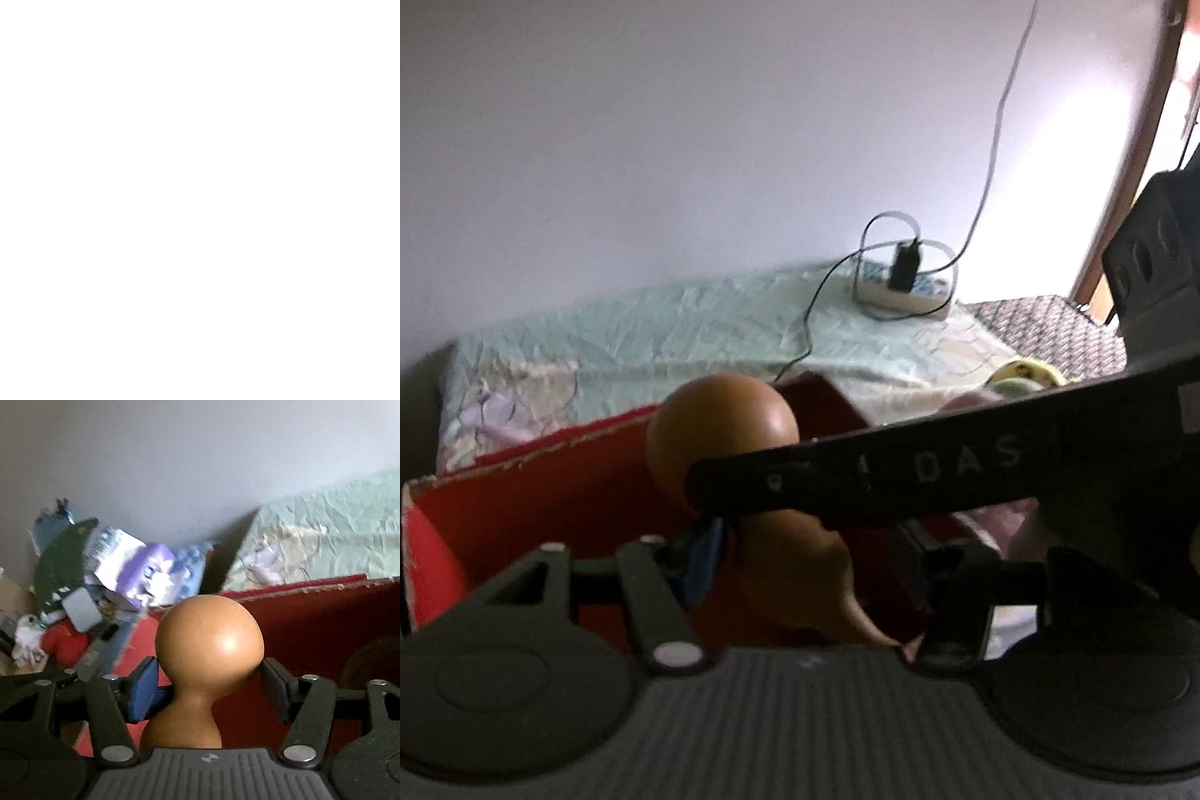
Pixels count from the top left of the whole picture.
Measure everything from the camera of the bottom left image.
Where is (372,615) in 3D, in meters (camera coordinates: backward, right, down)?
(-0.221, 0.138, 0.013)

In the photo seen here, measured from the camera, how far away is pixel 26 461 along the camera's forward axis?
2.680ft

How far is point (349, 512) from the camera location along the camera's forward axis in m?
0.462

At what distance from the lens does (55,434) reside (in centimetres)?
69.1

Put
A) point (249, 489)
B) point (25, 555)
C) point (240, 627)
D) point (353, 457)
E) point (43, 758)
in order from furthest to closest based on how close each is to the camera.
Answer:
1. point (25, 555)
2. point (249, 489)
3. point (353, 457)
4. point (240, 627)
5. point (43, 758)

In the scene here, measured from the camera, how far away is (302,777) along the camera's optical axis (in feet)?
0.162

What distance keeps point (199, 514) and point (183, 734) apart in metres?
0.676

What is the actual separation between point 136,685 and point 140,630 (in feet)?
0.785

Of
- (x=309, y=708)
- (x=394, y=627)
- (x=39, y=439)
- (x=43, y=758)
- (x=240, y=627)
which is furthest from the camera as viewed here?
(x=39, y=439)

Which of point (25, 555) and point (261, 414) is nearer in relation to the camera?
point (261, 414)

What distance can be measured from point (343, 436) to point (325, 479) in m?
0.100

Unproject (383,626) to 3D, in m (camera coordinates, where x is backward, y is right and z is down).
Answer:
(-0.226, 0.152, 0.024)

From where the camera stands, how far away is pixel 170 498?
73.2 cm

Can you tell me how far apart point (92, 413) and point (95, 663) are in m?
0.561

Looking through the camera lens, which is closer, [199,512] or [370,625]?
[370,625]

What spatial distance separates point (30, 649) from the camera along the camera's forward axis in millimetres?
742

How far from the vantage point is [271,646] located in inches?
12.23

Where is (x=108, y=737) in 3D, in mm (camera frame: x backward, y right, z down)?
(-62, -20, 31)

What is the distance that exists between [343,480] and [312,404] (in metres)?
0.161

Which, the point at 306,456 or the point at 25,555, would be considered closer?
the point at 306,456

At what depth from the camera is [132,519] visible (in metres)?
0.844

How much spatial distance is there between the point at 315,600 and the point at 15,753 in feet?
0.747

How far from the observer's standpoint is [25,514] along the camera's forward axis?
1.059m
